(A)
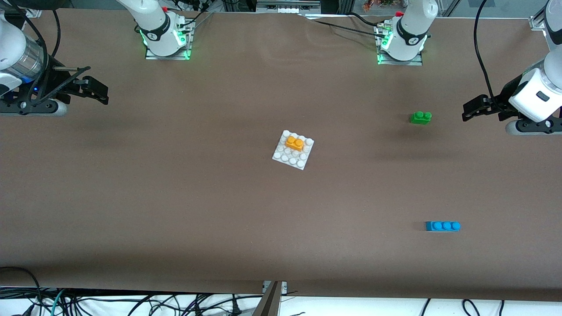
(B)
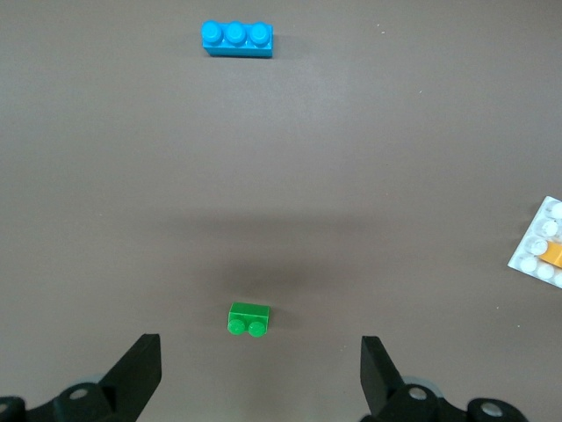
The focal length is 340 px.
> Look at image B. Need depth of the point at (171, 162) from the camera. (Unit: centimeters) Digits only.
52.7
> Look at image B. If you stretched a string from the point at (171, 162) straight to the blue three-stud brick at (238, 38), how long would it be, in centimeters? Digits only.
20.6
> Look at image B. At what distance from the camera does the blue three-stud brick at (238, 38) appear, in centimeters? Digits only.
43.9
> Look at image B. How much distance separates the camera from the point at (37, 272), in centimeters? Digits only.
56.3
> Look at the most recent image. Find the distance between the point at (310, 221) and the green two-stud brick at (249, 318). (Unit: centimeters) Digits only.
18.1
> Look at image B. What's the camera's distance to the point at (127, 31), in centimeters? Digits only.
48.9
